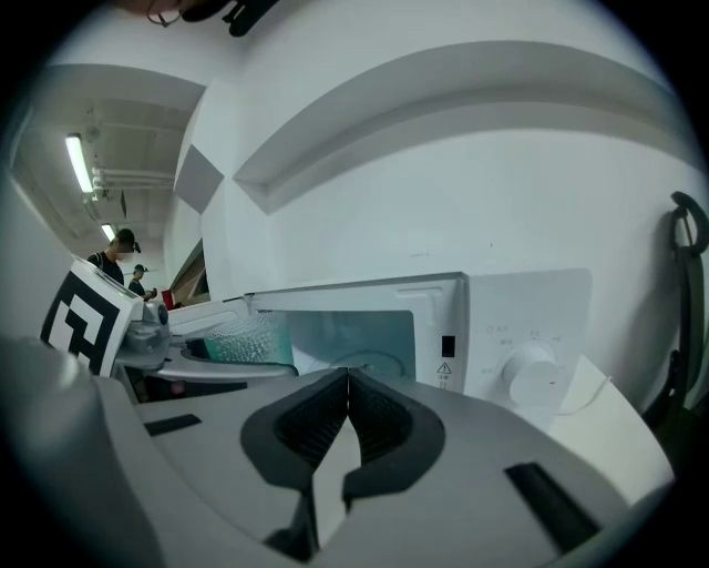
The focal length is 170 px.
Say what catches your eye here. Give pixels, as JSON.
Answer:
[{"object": "cup", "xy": [249, 340]}, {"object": "dial", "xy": [530, 379]}]

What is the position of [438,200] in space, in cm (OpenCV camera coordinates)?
(20.3, -20.3, 35.7)

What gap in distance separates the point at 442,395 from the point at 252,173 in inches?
32.14

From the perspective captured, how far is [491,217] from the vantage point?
0.306 metres

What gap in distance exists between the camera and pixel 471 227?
333 mm

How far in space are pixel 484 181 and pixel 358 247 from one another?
370 mm

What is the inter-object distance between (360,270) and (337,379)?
0.409 metres

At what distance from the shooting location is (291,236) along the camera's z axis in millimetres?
604

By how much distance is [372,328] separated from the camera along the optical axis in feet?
1.498

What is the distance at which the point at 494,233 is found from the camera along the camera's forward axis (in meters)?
0.308

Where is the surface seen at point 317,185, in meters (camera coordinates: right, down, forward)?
(-0.125, -0.333, 0.514)

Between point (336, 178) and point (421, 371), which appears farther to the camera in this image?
point (336, 178)

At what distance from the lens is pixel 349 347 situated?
1.572ft

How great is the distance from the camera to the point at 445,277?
12.7 cm

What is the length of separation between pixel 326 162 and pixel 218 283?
66.6cm

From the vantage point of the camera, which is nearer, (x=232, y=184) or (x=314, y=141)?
(x=314, y=141)

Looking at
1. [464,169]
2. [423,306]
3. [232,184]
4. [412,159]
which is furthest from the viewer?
[232,184]

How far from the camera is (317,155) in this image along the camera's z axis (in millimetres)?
494
